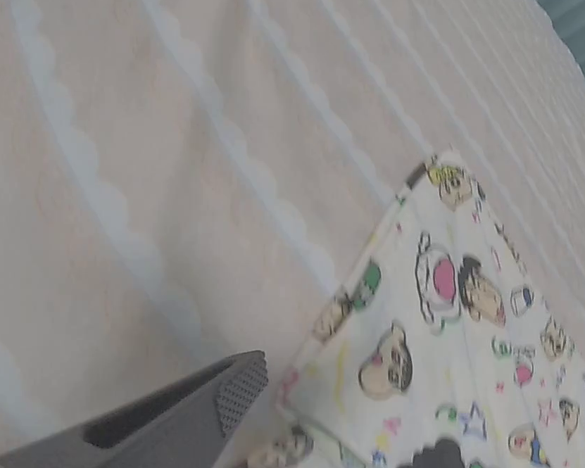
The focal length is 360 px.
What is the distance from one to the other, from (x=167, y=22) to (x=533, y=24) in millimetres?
835

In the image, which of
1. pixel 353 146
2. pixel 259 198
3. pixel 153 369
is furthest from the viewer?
pixel 353 146

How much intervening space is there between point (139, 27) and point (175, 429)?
0.671 feet

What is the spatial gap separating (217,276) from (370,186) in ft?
0.396

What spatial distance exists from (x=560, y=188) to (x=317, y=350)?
43.7cm

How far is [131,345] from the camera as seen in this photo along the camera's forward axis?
0.523ft

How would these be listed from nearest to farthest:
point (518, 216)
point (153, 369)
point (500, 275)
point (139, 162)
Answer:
point (153, 369)
point (139, 162)
point (500, 275)
point (518, 216)

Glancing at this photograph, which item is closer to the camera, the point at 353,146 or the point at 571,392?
the point at 353,146

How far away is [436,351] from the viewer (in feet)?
0.739

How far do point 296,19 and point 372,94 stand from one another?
85mm

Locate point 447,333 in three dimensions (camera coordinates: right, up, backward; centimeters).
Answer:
(10.1, -7.1, -23.3)

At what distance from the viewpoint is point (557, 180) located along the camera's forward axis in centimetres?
42.1

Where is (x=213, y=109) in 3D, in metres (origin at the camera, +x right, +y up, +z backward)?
(-0.047, 0.068, -0.207)

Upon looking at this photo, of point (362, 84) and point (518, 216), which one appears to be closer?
point (362, 84)

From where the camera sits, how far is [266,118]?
0.223 metres

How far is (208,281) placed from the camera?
183 mm

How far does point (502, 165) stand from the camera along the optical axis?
0.349 meters

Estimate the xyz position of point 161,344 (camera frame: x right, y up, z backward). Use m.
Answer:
(-0.058, -0.048, -0.165)

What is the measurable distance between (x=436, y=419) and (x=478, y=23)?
0.530m

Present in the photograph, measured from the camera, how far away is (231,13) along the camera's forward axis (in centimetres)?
22.9

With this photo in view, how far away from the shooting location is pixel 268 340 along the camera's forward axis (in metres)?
0.188

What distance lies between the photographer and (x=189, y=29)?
210 mm

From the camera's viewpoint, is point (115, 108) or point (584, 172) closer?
point (115, 108)
